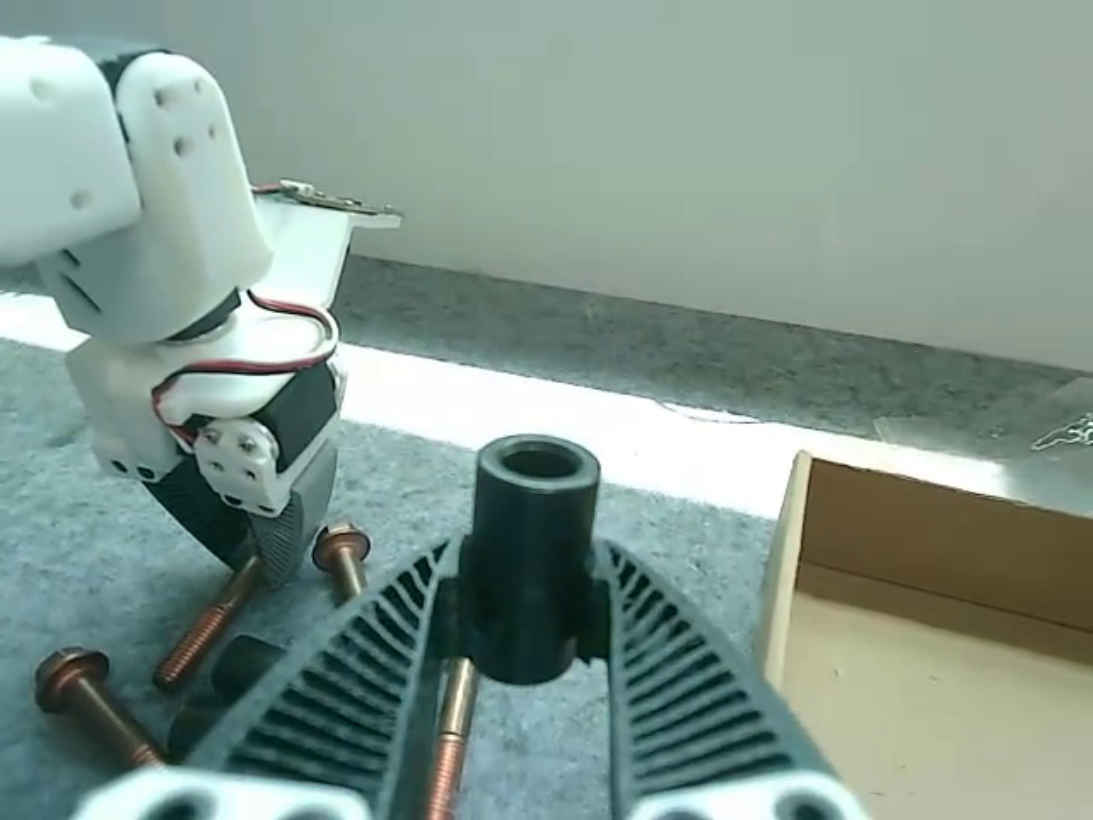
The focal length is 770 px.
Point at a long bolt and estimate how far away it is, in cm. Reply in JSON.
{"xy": [461, 691], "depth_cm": 23.4}
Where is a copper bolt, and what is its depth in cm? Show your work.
Position in the image: (195, 644)
Opposite edges: (159, 689), (260, 568)
Span in the image = √((260 − 159)² + (689 − 568)²) = 158 px
Actual span ≈ 5.0 cm
Depth = focal length × actual span / span in the image = 770 × 5.0 / 158 = 24.4 cm
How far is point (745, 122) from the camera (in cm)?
41.1
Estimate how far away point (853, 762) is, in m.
0.229
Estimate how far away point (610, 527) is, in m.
0.310
